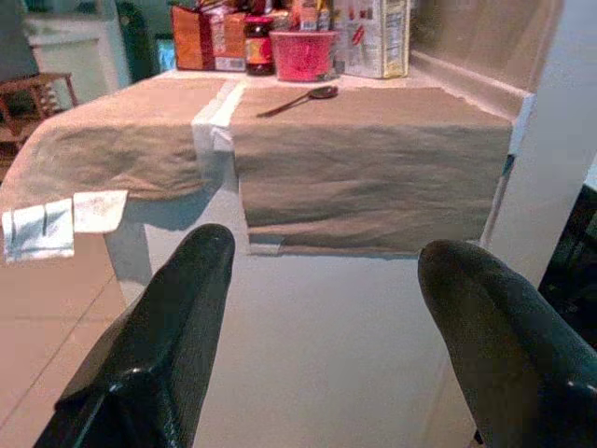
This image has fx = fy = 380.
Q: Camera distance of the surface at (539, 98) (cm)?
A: about 41.7 cm
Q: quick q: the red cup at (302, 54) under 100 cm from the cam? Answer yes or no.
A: yes
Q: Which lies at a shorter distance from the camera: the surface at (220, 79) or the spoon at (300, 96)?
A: the spoon at (300, 96)
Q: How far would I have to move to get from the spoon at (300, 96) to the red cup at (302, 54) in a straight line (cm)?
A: about 14.8 cm
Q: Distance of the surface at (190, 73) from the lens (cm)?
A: about 78.7 cm
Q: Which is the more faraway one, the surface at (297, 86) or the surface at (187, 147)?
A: the surface at (297, 86)
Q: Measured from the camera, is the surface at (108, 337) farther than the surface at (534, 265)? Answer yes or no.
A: no
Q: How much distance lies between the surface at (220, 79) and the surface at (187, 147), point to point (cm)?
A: about 31.0 cm
